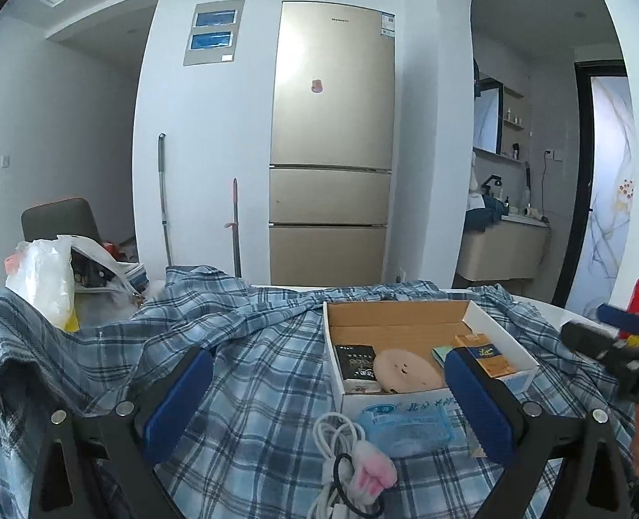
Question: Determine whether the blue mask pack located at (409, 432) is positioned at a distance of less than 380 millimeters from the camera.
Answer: yes

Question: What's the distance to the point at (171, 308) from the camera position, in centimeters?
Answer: 35.5 centimeters

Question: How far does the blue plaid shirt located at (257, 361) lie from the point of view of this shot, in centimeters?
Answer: 30.4 centimeters

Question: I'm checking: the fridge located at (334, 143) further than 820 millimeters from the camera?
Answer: yes

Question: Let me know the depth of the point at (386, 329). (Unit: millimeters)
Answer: 389 millimeters

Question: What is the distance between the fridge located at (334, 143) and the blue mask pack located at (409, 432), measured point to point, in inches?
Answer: 43.2 inches

